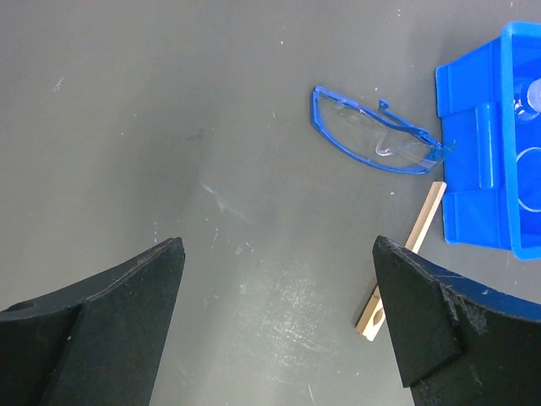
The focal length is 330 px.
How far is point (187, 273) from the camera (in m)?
0.28
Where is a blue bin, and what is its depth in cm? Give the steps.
Location: (493, 168)
Opposite edges: (488, 43), (488, 246)
Span in pixels = 246 - 43 = 203 px
Actual span ≈ 18.0 cm
Distance = focal length × actual span / span in pixels = 330 × 18.0 / 203 = 29.3 cm
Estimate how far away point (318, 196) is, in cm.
31.5
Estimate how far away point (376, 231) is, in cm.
33.2
